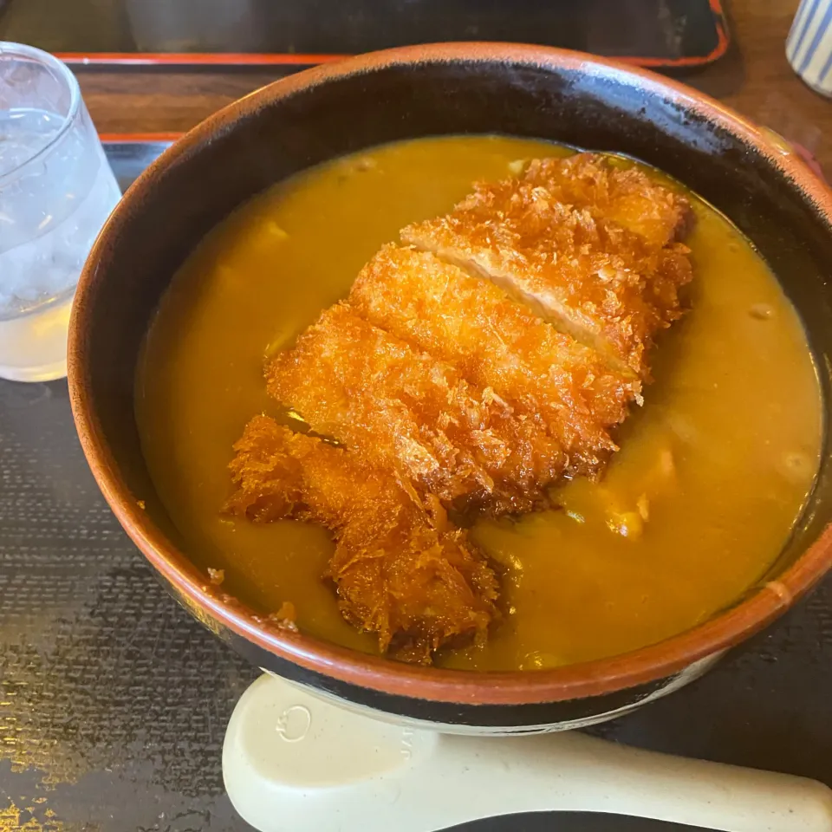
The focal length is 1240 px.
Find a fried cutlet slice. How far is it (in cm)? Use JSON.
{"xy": [414, 417], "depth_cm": 30.7}
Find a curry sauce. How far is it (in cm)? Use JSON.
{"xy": [558, 558], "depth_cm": 30.1}
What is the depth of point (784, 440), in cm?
32.2
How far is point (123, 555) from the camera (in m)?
0.345
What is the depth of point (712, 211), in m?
0.365
